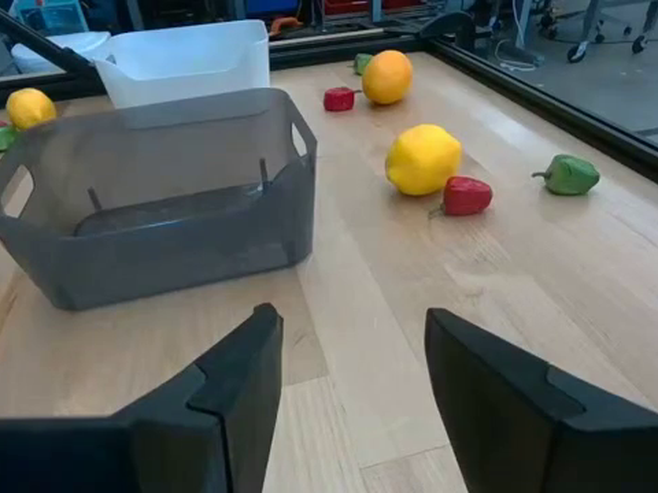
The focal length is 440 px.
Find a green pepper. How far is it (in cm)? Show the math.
Pixel: (570, 175)
Edges: (554, 159), (581, 194)
Span in the image = √((581 - 554)² + (194 - 159)²) = 44 px
True span ≈ 3.4 cm
Distance = focal length × true span / span in the image = 440 × 3.4 / 44 = 34.0 cm
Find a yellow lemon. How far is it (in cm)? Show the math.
Pixel: (425, 149)
Edges: (397, 187), (447, 132)
Span in the image = √((447 - 397)² + (187 - 132)²) = 74 px
True span ≈ 5.7 cm
Distance = focal length × true span / span in the image = 440 × 5.7 / 74 = 33.9 cm
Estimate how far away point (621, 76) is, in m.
2.95
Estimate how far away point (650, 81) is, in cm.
284.3
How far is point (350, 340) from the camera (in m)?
0.25
